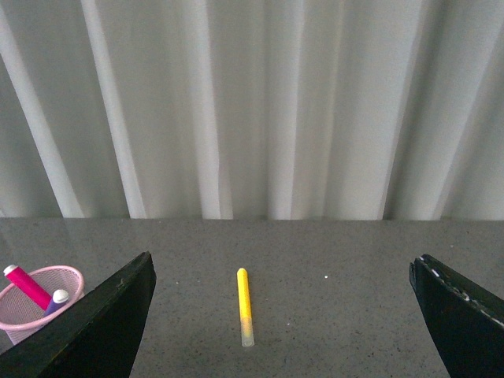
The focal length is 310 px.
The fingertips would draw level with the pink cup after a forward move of 7 inches.
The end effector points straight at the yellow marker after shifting 1 inch to the left and 11 inches down.
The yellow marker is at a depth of 17 inches.
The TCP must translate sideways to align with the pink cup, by 10 inches to the left.
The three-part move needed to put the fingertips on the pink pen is 11 inches to the left, 8 inches down and 7 inches forward.
